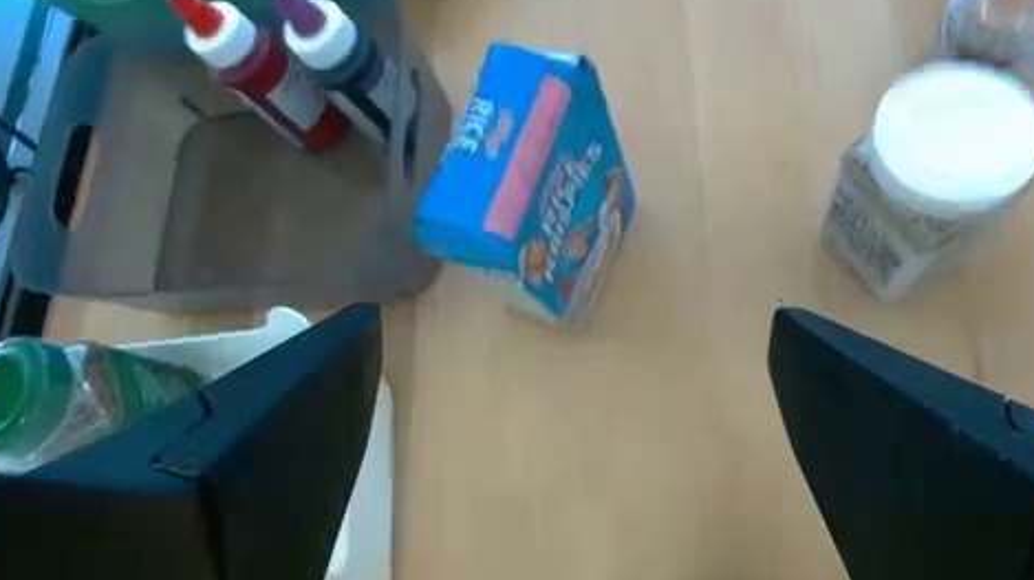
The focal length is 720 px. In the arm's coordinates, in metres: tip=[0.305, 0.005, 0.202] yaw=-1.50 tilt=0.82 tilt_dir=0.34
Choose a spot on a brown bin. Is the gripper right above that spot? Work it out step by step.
Brown bin: at (248, 206)
Where the gripper would land: (676, 464)
Gap right in the image ≈ -0.224 m
Gap up in the image ≈ 0.146 m
Image right, in the arm's axes = (cos(yaw), sin(yaw)) = (cos(-1.50), sin(-1.50)) = (0.071, -0.997)
Image up, in the arm's axes = (-sin(yaw), cos(yaw)) = (0.997, 0.071)
Move = gap right × image right + gap up × image up = -0.224 × (0.071, -0.997) + 0.146 × (0.997, 0.071) = (0.130, 0.234) m
New position = tip + move = (0.305, 0.005) + (0.130, 0.234) = (0.435, 0.239) m
Distance to move = √(0.130² + 0.234²) = 0.268 m
Lined up (within 0.02 m)? 0.268 ≥ 0.02, so no
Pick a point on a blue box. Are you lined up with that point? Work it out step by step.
Blue box: at (528, 186)
Where the gripper would land: (676, 464)
Gap right in the image ≈ -0.029 m
Gap up in the image ≈ 0.072 m
Image right, in the arm's axes = (cos(yaw), sin(yaw)) = (cos(-1.50), sin(-1.50)) = (0.071, -0.997)
Image up, in the arm's axes = (-sin(yaw), cos(yaw)) = (0.997, 0.071)
Move = gap right × image right + gap up × image up = -0.029 × (0.071, -0.997) + 0.072 × (0.997, 0.071) = (0.070, 0.034) m
New position = tip + move = (0.305, 0.005) + (0.070, 0.034) = (0.375, 0.039) m
Distance to move = √(0.070² + 0.034²) = 0.078 m
Lined up (within 0.02 m)? 0.078 ≥ 0.02, so no
